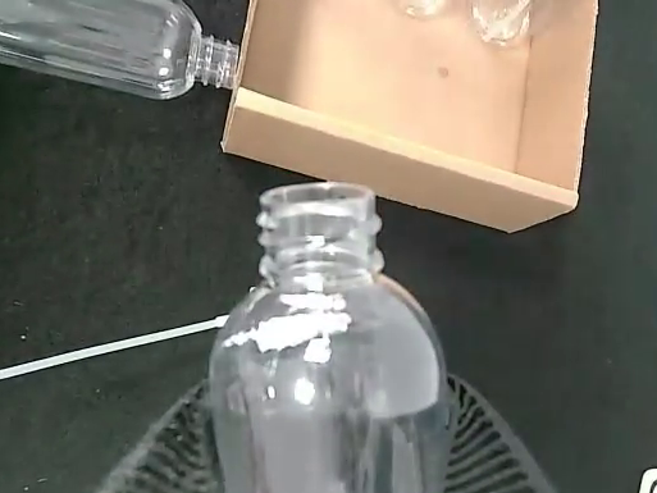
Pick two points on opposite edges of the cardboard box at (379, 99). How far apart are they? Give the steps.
Actual size ≈ 15.3 cm
Opposite edges: (237, 86), (587, 119)
Apparent size = √((587 − 237)² + (119 − 86)²) = 352 px
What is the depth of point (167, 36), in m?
0.240
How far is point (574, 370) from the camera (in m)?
0.299
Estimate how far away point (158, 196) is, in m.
0.244
